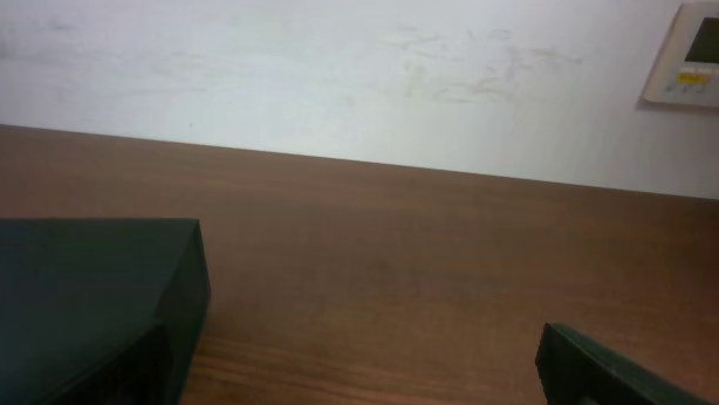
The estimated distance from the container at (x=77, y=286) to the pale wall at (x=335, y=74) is 17.7 in.
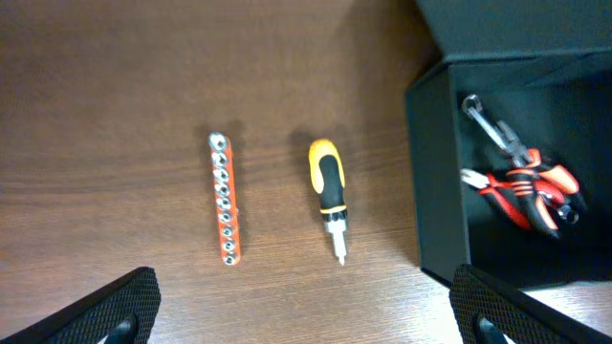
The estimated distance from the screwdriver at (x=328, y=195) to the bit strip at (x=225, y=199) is 3.7 in.
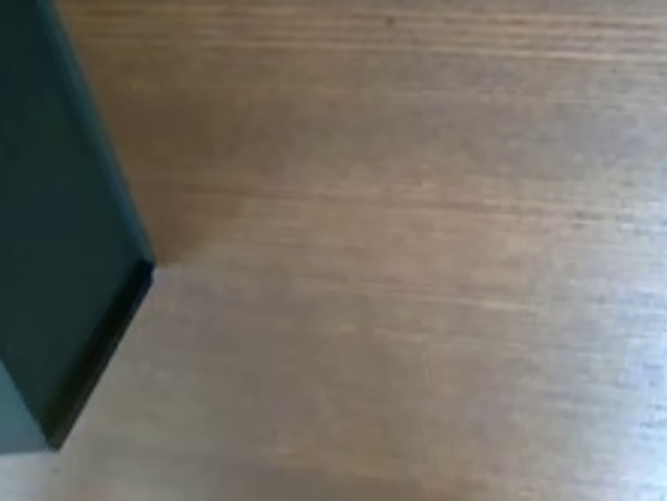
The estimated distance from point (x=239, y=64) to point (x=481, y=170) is 2.7 in.
